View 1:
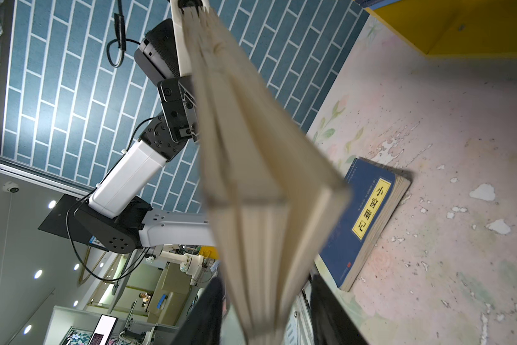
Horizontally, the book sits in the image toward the right.
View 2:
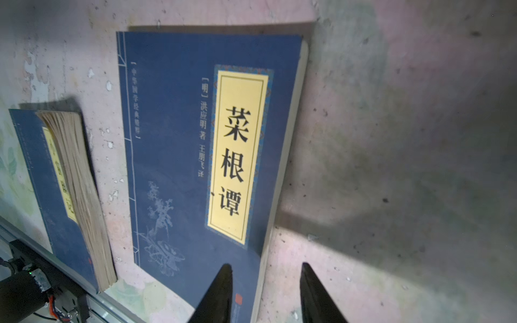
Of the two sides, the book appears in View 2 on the left.
